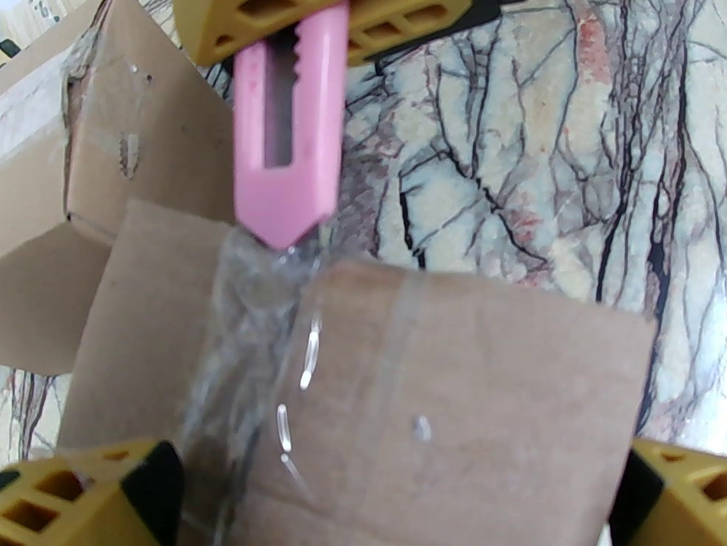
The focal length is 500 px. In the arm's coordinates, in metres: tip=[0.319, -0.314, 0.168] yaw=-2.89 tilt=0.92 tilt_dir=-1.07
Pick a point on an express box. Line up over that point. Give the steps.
Express box: pixel (445, 430)
Spot straight below the gripper: (367, 457)
Gap right in the picture ≈ 0.018 m
Gap up in the picture ≈ 0.006 m
Picture right, in the arm's axes = (cos(yaw), sin(yaw)) = (cos(-2.89), sin(-2.89)) = (-0.969, -0.249)
Picture up, in the arm's axes = (-sin(yaw), cos(yaw)) = (0.249, -0.969)
Move = gap right × picture right + gap up × picture up = 0.018 × (-0.969, -0.249) + 0.006 × (0.249, -0.969) = (-0.016, -0.010) m
Target = tip + move = (0.319, -0.314) + (-0.016, -0.010) = (0.303, -0.324) m
Length of the move = √((-0.016)² + (-0.010)²) = 0.019 m
Lined up already (within 0.02 m)? 0.019 < 0.02, so yes
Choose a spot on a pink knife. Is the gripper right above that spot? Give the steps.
Pink knife: pixel (290, 161)
Spot straight below the gripper: (367, 457)
Gap right in the picture ≈ -0.011 m
Gap up in the picture ≈ 0.059 m
Picture right, in the arm's axes = (cos(yaw), sin(yaw)) = (cos(-2.89), sin(-2.89)) = (-0.969, -0.249)
Picture up, in the arm's axes = (-sin(yaw), cos(yaw)) = (0.249, -0.969)
Move = gap right × picture right + gap up × picture up = -0.011 × (-0.969, -0.249) + 0.059 × (0.249, -0.969) = (0.025, -0.054) m
Target = tip + move = (0.319, -0.314) + (0.025, -0.054) = (0.344, -0.368) m
Length of the move = √(0.025² + (-0.054)²) = 0.060 m
Lined up (within 0.02 m)? 0.060 ≥ 0.02, so no
